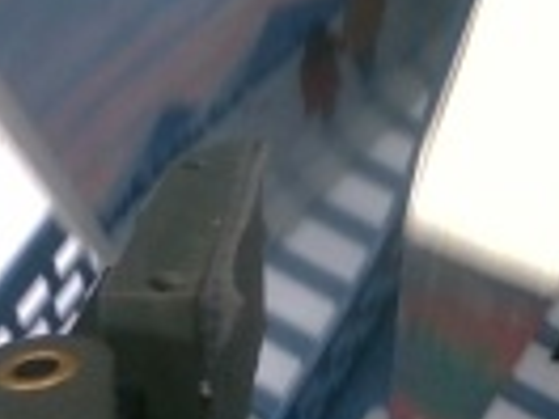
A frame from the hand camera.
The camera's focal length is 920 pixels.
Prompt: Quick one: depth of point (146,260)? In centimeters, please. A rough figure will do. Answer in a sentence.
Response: The z-distance from the camera to point (146,260) is 8cm.

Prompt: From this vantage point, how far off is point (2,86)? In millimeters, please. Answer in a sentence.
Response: From the lens, point (2,86) is about 180mm away.

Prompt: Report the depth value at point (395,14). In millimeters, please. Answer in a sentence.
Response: The range from the camera to point (395,14) is 296mm.

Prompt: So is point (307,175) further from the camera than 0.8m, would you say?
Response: no

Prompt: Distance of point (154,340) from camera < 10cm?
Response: yes

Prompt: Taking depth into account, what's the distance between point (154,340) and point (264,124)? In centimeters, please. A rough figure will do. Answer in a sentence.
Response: The 3D distance between point (154,340) and point (264,124) comes to 20cm.

